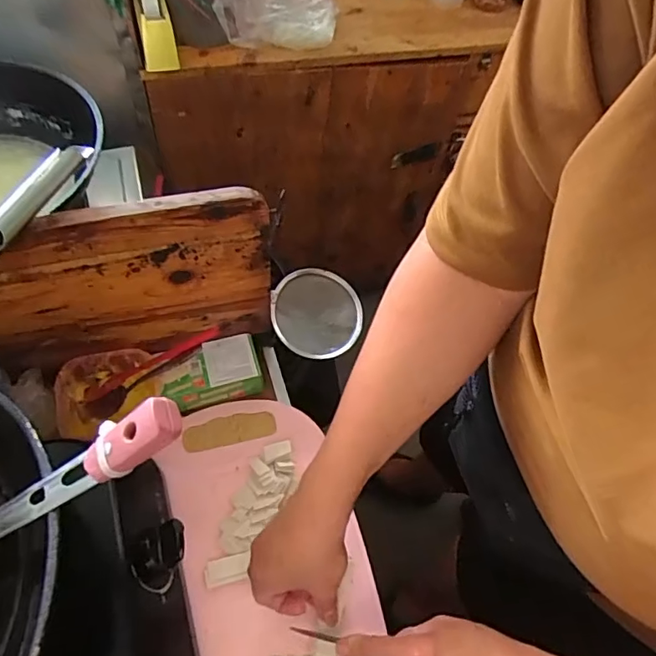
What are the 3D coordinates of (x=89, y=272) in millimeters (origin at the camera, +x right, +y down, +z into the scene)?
(-210, -49, 437)

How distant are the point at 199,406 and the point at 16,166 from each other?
1.228ft

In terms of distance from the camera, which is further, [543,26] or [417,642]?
[417,642]

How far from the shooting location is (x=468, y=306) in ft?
1.227

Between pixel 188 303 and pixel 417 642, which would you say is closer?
pixel 417 642

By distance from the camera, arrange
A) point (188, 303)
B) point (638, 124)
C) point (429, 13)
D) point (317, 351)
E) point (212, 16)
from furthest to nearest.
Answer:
point (429, 13) → point (212, 16) → point (317, 351) → point (188, 303) → point (638, 124)

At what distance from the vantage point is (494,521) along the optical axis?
470mm

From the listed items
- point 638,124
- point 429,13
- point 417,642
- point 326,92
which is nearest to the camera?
point 638,124

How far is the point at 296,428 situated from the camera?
577 millimetres

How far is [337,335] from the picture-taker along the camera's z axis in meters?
0.612

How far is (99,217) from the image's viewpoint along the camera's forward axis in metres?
0.395

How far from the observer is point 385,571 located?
111.1 centimetres

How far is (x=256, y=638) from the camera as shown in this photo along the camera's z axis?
1.556ft

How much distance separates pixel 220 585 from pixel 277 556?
0.123m

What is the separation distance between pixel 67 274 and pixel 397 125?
811 millimetres

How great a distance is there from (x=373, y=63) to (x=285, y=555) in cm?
85.3

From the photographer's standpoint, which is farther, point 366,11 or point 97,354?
point 366,11

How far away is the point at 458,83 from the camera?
1.010m

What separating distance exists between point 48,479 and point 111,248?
20.3 centimetres

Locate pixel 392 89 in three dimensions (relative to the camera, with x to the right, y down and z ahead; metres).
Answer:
(0.124, -0.459, 0.964)

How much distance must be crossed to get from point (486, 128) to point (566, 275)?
111 mm

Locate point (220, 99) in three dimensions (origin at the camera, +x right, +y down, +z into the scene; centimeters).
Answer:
(-19.6, -41.7, 90.1)

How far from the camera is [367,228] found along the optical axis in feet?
4.177
